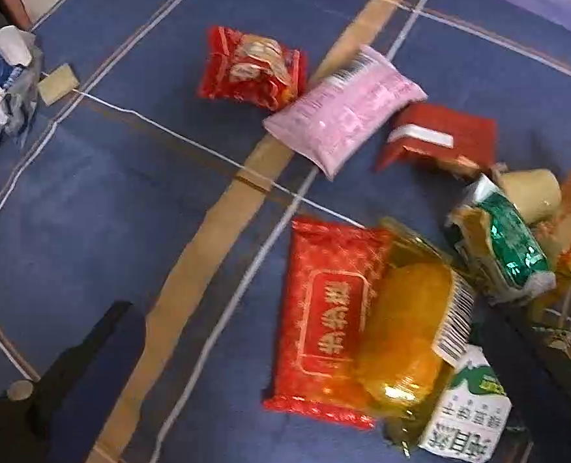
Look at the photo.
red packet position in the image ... [329, 320]
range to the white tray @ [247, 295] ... Not visible
